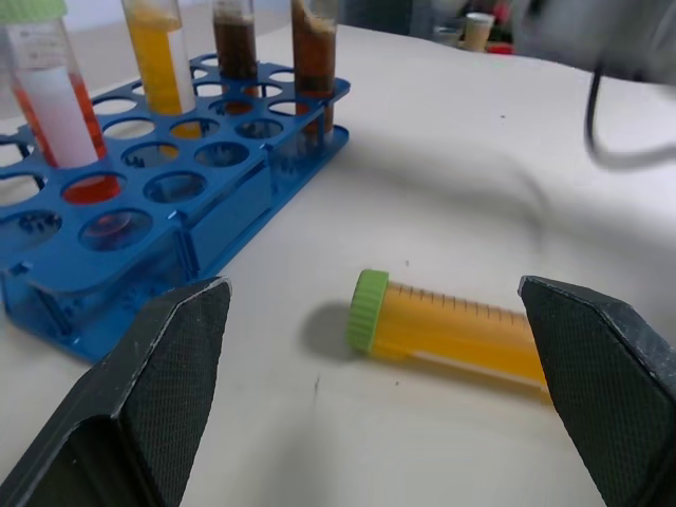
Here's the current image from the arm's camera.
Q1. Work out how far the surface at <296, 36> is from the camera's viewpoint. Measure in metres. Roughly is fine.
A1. The surface at <296, 36> lies at roughly 0.26 m from the camera.

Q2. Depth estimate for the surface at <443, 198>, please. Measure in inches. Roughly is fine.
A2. From the viewpoint of this photo, the surface at <443, 198> is 11 in away.

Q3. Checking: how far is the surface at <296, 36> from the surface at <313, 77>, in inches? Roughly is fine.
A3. Going straight from the surface at <296, 36> to the surface at <313, 77> covers 1 in.

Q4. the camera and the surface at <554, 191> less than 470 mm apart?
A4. yes

